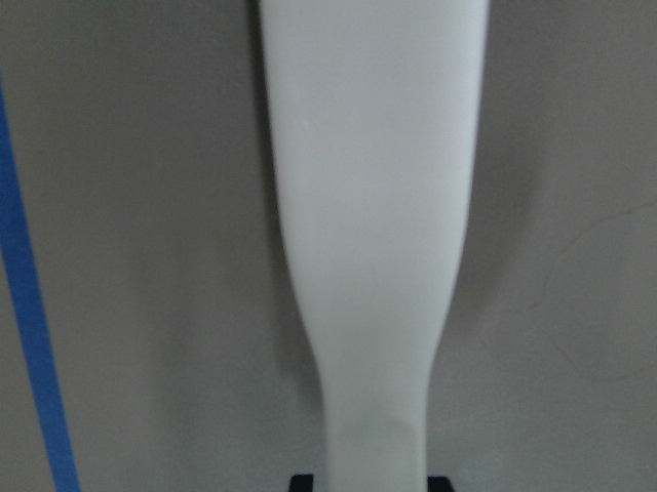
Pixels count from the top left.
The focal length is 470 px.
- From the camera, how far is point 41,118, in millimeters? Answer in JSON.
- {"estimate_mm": 136}
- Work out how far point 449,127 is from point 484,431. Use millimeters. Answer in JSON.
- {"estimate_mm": 120}
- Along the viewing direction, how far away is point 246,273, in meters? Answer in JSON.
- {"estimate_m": 0.157}
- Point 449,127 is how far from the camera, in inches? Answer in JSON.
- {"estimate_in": 5.4}
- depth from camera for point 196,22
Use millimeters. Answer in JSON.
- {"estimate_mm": 128}
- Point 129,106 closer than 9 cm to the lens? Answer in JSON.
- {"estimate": false}
